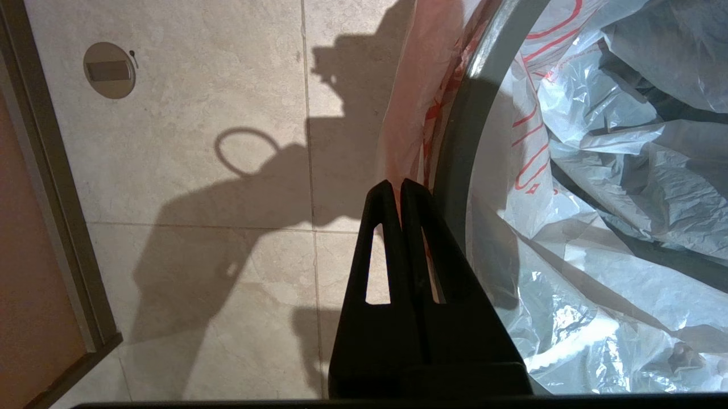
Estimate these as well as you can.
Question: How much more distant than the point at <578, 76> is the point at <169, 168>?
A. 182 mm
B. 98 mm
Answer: A.

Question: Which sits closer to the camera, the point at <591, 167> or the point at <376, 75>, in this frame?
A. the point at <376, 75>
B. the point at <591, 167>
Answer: B.

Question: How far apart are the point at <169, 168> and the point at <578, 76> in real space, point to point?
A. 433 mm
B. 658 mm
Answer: A.

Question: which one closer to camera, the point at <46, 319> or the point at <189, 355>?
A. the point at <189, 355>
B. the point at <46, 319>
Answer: B.

